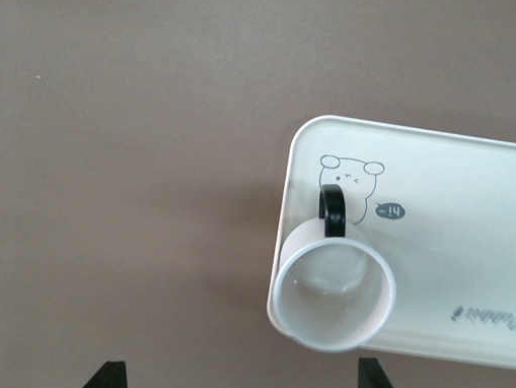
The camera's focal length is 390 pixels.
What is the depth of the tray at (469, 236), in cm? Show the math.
True span ~ 22.8 cm
Edges: (419, 355), (452, 134)
Apparent span = sqrt((452 - 419)**2 + (355 - 134)**2) = 223 px
Depth = focal length * true span / apparent span = 390 * 22.8 / 223 = 39.9 cm
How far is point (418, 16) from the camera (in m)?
0.33
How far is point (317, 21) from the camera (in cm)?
33.6
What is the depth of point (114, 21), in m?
0.34
